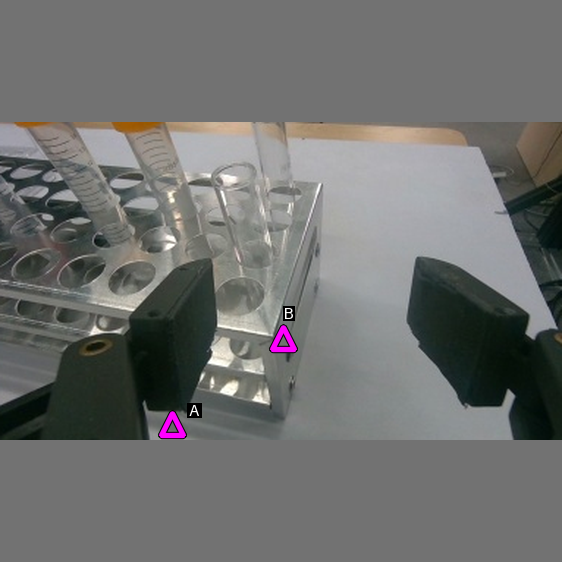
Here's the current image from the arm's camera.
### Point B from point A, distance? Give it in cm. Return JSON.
{"answer_cm": 8.3}

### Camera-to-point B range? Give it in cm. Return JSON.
{"answer_cm": 12.6}

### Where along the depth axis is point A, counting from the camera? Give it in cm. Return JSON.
{"answer_cm": 16.2}

